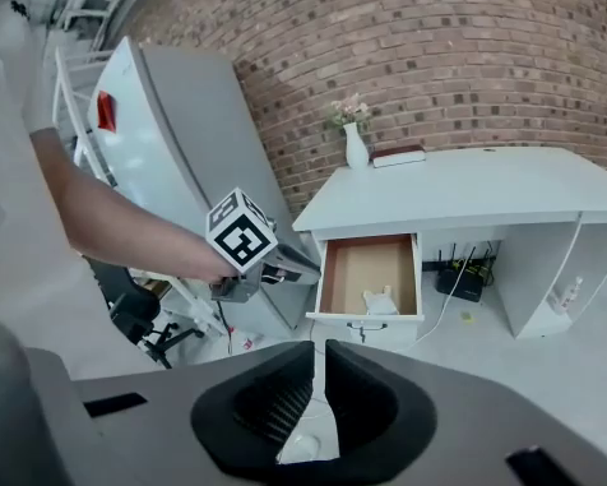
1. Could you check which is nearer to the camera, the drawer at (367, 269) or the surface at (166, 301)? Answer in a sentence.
When the drawer at (367, 269) and the surface at (166, 301) are compared by distance to the camera, the closer is the drawer at (367, 269).
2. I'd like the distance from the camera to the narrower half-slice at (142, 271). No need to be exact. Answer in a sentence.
No narrower half-slice in view, so I can't say.
